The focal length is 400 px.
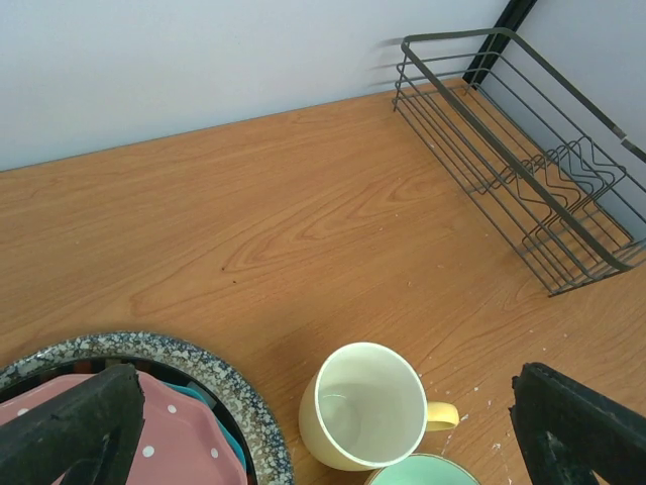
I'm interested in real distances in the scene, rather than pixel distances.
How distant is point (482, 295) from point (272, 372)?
27.3 cm

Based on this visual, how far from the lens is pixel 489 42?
0.73 meters

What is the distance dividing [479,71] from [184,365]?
753mm

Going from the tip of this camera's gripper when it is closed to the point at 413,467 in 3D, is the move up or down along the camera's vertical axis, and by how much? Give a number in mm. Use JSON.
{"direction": "down", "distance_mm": 135}

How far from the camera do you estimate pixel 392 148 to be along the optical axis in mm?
589

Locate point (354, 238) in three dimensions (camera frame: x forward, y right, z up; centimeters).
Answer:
(47.4, 4.2, 0.6)

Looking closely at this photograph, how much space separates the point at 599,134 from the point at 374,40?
411mm

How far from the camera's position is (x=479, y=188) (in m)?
0.59

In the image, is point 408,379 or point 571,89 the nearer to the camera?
point 408,379

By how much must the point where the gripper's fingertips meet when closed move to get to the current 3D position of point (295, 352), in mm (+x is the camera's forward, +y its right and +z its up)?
(283, -25, -69)

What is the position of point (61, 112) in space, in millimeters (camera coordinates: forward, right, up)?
(399, -264, 134)

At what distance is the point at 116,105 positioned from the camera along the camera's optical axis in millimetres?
427

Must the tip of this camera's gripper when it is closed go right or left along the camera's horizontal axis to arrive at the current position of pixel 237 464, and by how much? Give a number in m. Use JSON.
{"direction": "left", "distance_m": 0.056}

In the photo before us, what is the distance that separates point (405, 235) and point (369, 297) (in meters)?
0.11

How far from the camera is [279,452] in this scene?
0.31 m

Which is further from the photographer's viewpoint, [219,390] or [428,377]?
[428,377]

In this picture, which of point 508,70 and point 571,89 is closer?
point 571,89

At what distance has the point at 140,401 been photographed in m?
0.10

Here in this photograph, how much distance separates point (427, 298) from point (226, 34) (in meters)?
0.37

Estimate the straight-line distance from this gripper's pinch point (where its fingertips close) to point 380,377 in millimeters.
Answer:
234

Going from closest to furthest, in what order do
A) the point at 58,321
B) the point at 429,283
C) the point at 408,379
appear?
1. the point at 408,379
2. the point at 58,321
3. the point at 429,283

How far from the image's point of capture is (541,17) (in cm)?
66.4

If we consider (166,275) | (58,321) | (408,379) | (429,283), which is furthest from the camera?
(429,283)

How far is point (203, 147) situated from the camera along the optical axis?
492mm

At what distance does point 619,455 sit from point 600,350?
518 mm

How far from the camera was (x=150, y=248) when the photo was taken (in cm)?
39.8

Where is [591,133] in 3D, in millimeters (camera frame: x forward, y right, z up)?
(660, 460, 185)
